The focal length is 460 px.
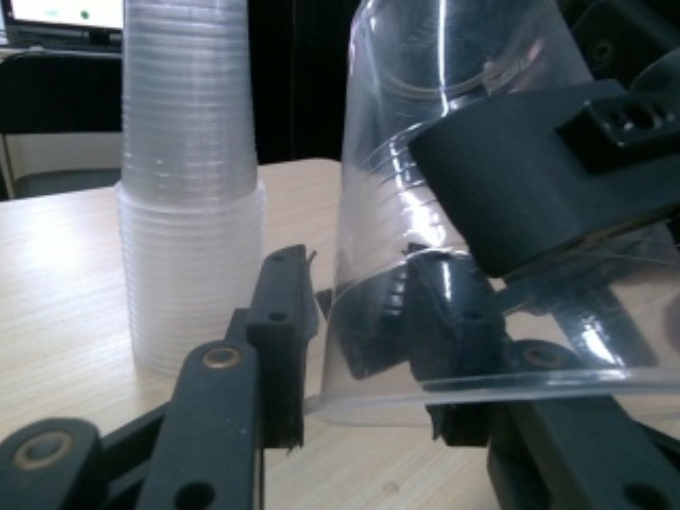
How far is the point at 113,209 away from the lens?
1.449ft

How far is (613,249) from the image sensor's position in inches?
3.02

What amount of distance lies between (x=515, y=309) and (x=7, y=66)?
44.13 inches

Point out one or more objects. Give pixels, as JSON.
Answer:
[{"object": "single clear plastic cup", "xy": [385, 177]}]

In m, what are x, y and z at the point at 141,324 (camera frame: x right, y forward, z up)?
(-0.099, 0.225, -0.035)

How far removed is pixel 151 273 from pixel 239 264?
1.58 inches

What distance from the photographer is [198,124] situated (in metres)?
0.187

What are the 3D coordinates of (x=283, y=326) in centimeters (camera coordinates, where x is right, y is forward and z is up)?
(-1.0, 8.1, -1.3)

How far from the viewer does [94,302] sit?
0.944 ft

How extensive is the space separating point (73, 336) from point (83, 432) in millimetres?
230

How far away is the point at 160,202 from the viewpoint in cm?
19.4

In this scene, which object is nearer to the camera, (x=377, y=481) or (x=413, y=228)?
(x=413, y=228)

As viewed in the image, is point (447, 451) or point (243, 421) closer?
point (243, 421)

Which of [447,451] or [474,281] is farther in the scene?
[447,451]

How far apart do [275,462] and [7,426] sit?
11.9 centimetres

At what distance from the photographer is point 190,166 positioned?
7.52 inches

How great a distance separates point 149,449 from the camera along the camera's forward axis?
2.72 inches

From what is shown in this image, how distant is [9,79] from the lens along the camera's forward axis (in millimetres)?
878
